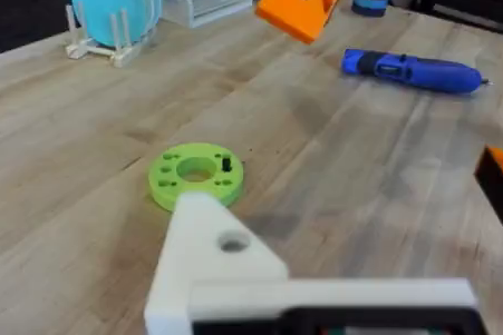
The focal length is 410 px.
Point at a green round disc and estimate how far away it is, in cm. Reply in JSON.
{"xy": [196, 167], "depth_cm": 41.1}
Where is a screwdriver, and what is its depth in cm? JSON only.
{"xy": [439, 75], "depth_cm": 59.0}
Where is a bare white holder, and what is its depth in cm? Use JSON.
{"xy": [83, 45], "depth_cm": 59.2}
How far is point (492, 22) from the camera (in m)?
1.56
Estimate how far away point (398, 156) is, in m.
0.48
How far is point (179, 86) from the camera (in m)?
0.55
